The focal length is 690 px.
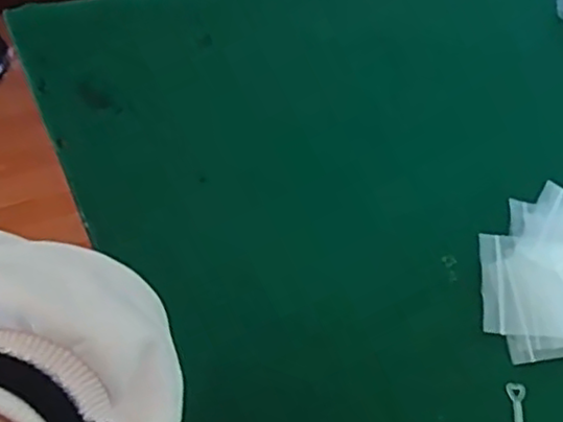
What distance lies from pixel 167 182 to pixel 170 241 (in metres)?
0.073

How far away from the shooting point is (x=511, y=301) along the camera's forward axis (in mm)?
462

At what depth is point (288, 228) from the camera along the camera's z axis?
80.8 cm

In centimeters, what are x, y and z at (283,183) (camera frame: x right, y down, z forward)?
(0.4, -2.9, 79.7)

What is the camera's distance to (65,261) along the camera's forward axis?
261 millimetres

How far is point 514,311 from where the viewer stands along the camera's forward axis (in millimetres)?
457

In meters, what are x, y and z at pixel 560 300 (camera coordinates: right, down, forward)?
(0.194, 0.062, 0.462)

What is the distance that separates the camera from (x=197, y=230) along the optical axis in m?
0.785

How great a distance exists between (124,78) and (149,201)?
13.0cm

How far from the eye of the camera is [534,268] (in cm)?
47.6

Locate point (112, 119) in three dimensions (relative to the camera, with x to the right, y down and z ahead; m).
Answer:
(-0.153, -0.081, 0.673)

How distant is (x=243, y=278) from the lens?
2.700ft

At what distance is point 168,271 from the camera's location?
79.2 cm

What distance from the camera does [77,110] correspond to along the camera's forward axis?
654 millimetres
